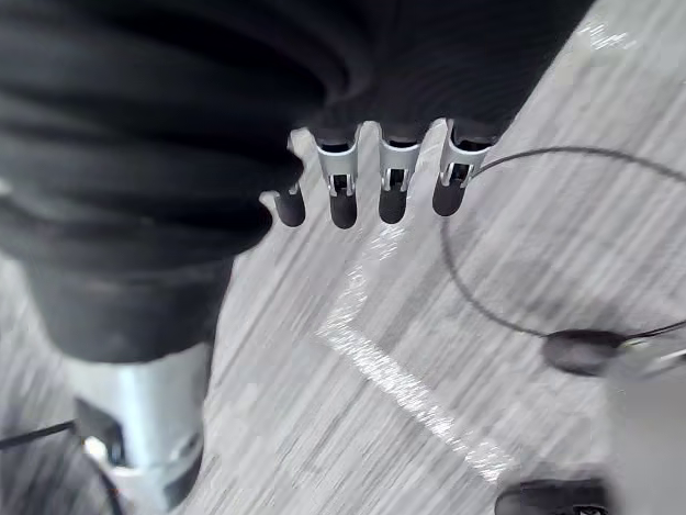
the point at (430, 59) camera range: 73 mm
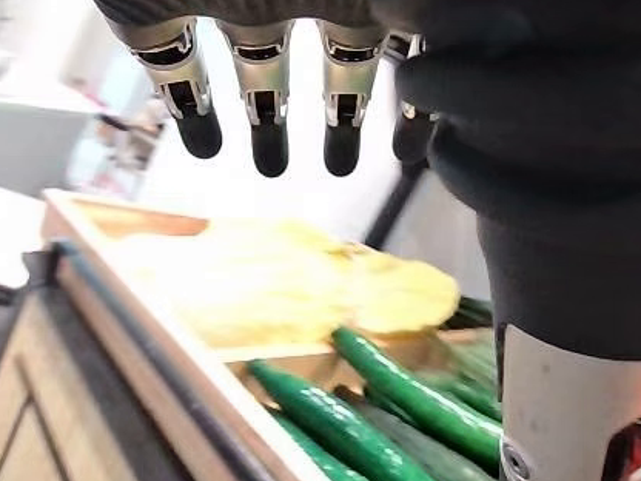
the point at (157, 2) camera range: 92 mm
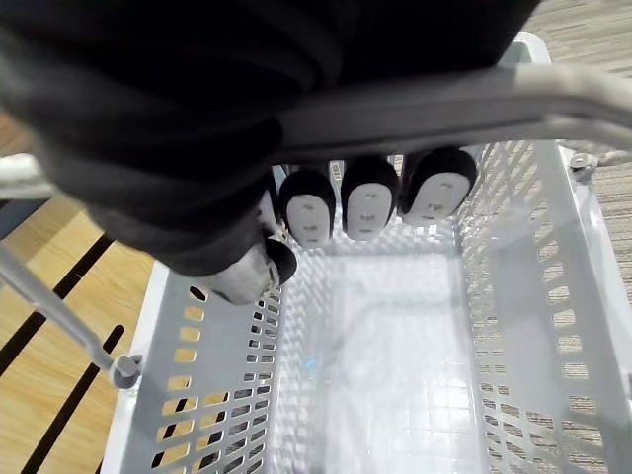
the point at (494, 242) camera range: 256 mm
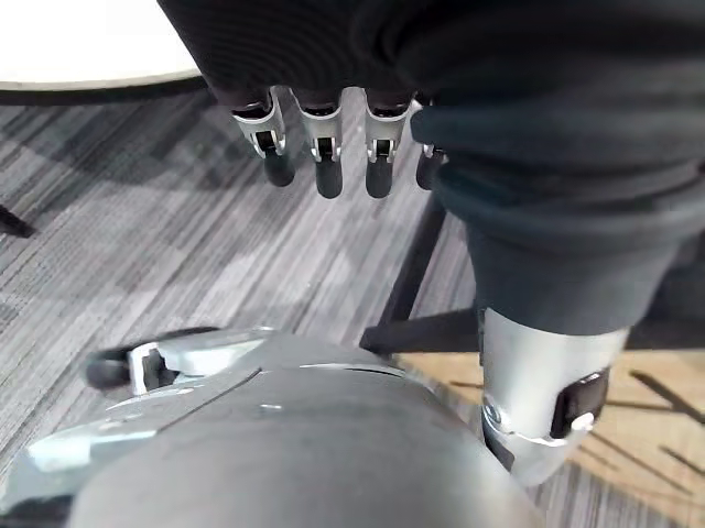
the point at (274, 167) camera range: 169 mm
